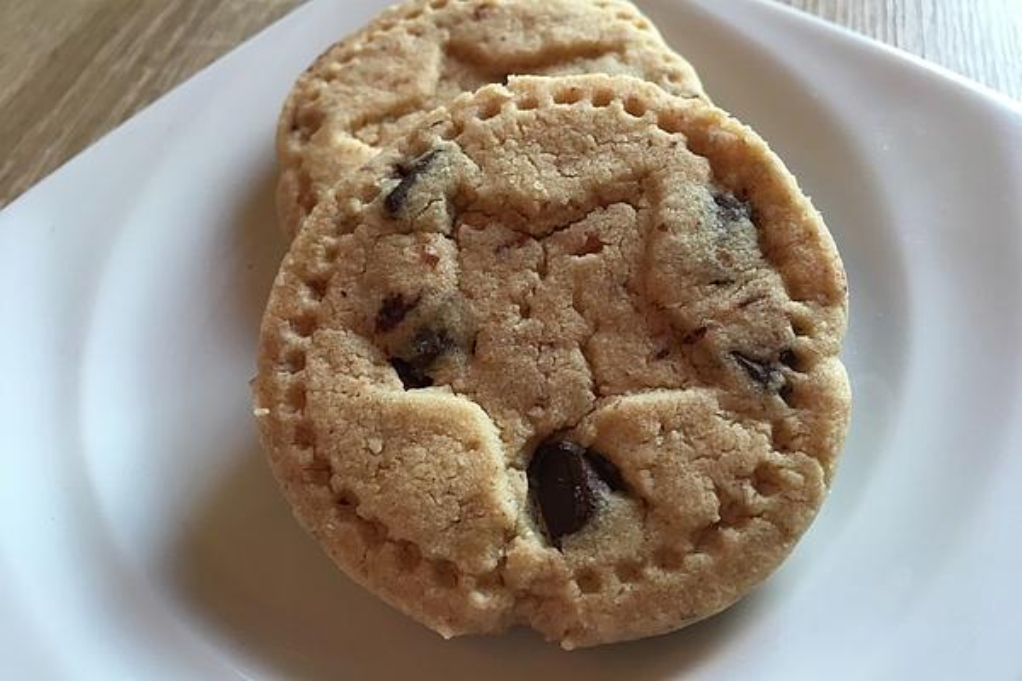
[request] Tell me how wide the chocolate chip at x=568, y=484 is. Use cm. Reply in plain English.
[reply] About 1.0cm, judging by the image.
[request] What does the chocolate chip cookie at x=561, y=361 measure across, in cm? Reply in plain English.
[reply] Roughly 6.9cm.
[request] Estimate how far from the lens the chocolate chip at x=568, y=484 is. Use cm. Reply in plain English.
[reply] About 20.6cm.
